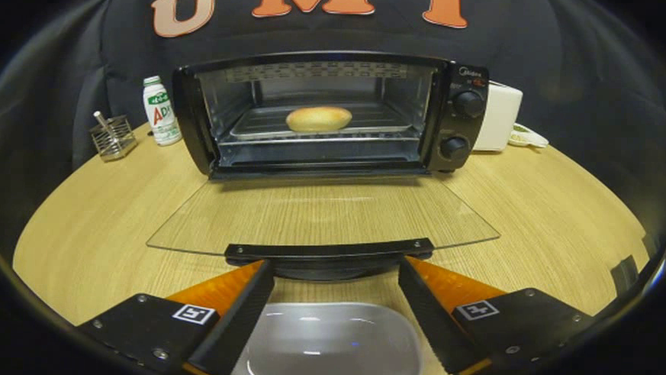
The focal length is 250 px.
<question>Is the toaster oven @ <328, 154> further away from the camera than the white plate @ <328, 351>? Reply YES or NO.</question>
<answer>YES</answer>
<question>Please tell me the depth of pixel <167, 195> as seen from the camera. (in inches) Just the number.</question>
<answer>11.2</answer>
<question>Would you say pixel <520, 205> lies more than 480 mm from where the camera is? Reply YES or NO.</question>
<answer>NO</answer>
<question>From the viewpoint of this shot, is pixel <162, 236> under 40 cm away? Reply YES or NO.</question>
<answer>YES</answer>
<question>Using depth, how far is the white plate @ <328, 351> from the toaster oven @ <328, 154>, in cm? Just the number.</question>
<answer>24.7</answer>
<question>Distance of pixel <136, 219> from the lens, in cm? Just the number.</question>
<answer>23.7</answer>
